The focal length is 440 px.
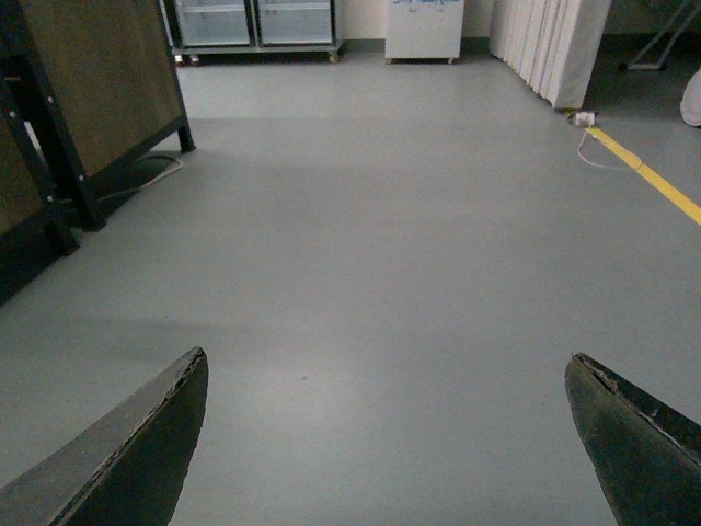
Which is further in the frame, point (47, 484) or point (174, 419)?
point (174, 419)

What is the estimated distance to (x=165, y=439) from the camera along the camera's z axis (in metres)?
0.08

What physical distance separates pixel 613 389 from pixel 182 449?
0.09 m

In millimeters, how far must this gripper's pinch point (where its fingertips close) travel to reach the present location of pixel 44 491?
65

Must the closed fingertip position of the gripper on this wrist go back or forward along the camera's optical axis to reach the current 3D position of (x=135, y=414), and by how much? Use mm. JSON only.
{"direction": "back", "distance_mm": 26}

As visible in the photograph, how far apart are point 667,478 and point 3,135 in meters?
1.25

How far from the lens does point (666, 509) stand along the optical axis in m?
0.07

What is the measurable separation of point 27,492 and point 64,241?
1302 mm

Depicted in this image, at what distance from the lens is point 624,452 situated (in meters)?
0.08

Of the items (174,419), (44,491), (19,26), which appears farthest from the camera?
(19,26)

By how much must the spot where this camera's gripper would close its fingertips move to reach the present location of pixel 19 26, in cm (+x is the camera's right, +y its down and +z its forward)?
(-75.4, -56.6, 87.5)

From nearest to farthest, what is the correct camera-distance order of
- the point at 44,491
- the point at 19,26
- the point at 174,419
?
the point at 44,491 → the point at 174,419 → the point at 19,26

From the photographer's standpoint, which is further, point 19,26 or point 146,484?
point 19,26

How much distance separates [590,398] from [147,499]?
8.7cm

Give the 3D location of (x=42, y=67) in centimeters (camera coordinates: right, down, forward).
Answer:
(-73.7, -48.0, 103.1)

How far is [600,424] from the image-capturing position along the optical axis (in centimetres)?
8.6

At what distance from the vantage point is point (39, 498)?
0.06 m

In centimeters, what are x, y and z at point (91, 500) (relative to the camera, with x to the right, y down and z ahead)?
(-3.7, 3.3, 6.2)

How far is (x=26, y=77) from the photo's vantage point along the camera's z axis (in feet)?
3.32

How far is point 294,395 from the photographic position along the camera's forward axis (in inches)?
30.40

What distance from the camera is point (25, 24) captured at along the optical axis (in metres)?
0.99

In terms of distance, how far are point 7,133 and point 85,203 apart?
26.5 centimetres

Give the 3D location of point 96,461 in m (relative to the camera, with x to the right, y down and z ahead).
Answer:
(-0.038, 0.029, 0.065)

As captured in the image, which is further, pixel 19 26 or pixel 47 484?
pixel 19 26

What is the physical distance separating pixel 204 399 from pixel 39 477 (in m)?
0.04

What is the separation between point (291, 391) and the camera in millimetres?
779
